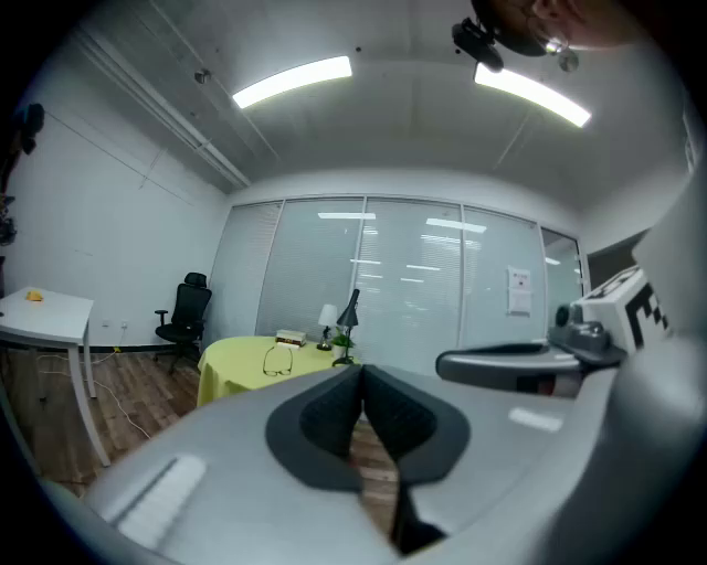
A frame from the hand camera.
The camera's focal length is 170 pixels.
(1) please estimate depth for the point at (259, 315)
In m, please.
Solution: Roughly 1.797 meters.
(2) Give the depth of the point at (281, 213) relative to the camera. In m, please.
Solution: That's 2.012 meters.
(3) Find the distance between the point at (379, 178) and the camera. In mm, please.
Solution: Maybe 1871 millimeters.
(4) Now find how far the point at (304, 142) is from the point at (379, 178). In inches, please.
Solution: Approximately 60.3 inches.
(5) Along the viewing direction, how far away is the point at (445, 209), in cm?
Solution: Estimated at 166.8 centimeters.
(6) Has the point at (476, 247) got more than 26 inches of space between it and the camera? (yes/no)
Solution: yes
